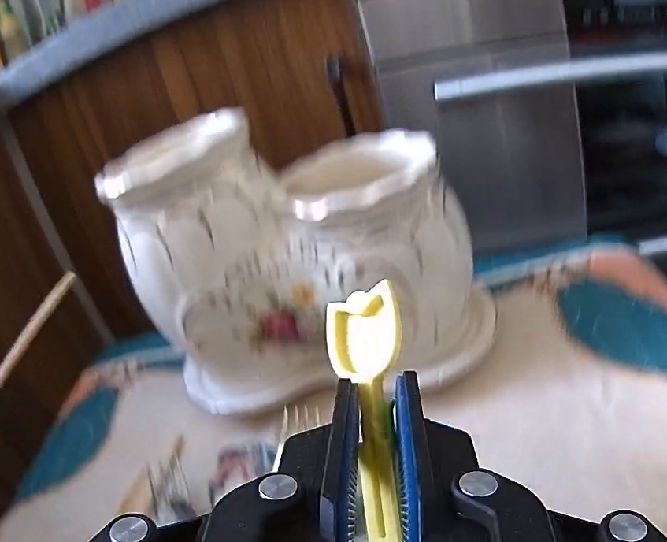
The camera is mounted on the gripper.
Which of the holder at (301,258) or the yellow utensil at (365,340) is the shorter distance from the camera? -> the yellow utensil
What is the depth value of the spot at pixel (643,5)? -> 367 millimetres
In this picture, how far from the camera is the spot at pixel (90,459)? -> 269 millimetres
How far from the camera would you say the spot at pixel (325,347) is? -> 239 millimetres
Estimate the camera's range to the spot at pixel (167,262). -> 210 millimetres
